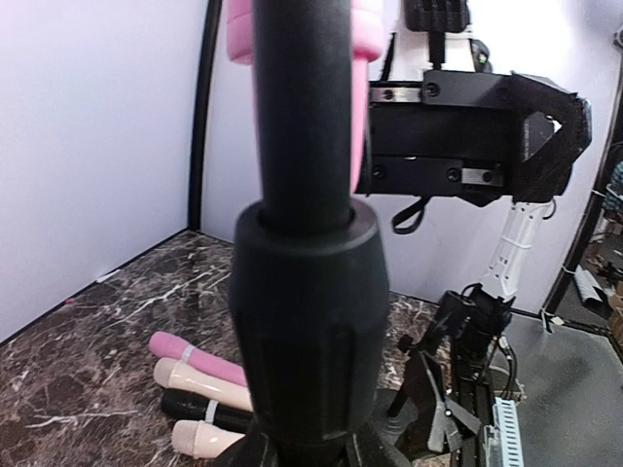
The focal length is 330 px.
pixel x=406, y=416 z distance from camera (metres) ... 0.415
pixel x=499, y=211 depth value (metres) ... 0.682
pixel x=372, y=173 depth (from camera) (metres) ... 0.171
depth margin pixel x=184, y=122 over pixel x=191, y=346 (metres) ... 0.331
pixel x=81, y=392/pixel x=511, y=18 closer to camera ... pixel x=81, y=392
